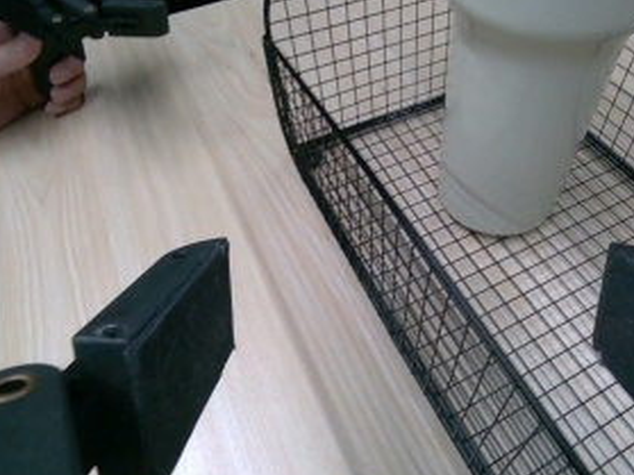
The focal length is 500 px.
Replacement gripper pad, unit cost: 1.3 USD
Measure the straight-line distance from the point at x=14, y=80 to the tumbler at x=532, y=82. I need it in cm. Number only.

39.9

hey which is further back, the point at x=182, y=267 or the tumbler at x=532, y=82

tumbler at x=532, y=82

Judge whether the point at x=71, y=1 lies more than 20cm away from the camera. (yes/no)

Yes

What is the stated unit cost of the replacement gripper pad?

The stated unit cost is 1.3 USD.

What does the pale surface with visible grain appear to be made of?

Wood or wood-look laminate

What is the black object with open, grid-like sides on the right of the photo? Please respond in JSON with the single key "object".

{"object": "wire basket"}

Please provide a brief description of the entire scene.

A black wire basket holding a pale, cup-like container rests on a light, grained surface. Dark gripper fingers are visible at the lower left and right edges of the view. At the upper left, part of a hand can be seen holding a dark object.

